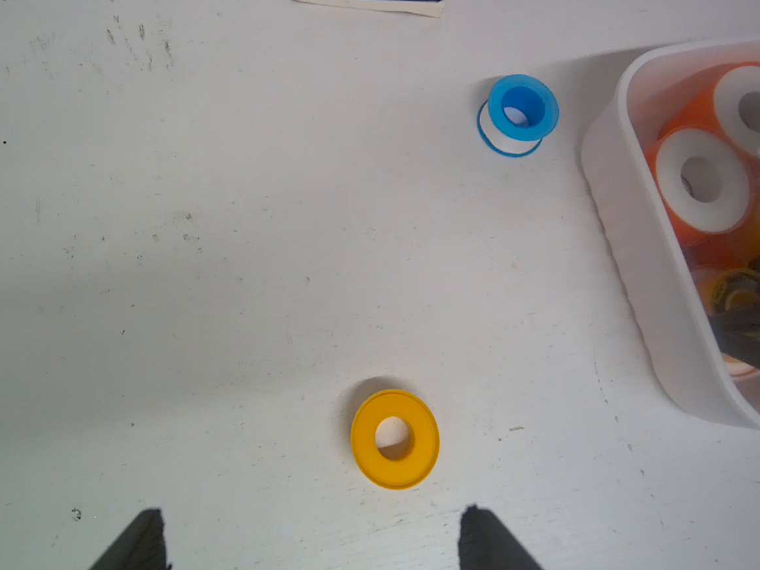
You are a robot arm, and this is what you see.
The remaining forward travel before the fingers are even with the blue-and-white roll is 30.9 centimeters.
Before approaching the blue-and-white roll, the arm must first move 15.1 centimeters to the right and 3.7 centimeters up.
